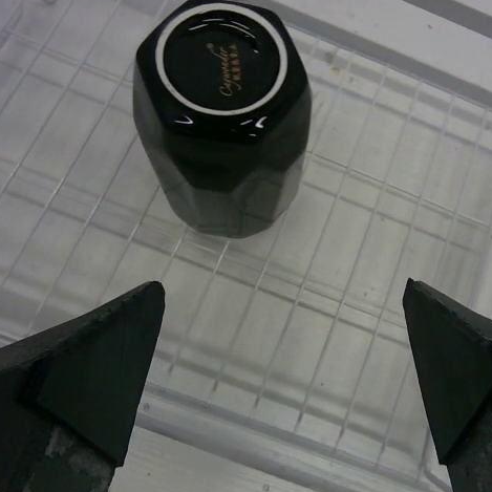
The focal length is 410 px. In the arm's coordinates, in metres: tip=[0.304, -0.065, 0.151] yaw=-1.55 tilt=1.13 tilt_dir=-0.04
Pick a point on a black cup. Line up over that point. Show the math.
Black cup: pixel (222, 112)
Spot straight below the gripper: (261, 338)
Gap right in the image ≈ -0.024 m
Gap up in the image ≈ 0.067 m
Image right, in the arm's axes = (cos(yaw), sin(yaw)) = (cos(-1.55), sin(-1.55)) = (0.021, -1.000)
Image up, in the arm's axes = (-sin(yaw), cos(yaw)) = (1.000, 0.021)
Move = gap right × image right + gap up × image up = -0.024 × (0.021, -1.000) + 0.067 × (1.000, 0.021) = (0.066, 0.025) m
Goal = tip + move = (0.304, -0.065) + (0.066, 0.025) = (0.370, -0.040) m
Distance to move = √(0.066² + 0.025²) = 0.071 m
Lined up to begin with (within 0.02 m)? 0.071 ≥ 0.02, so no
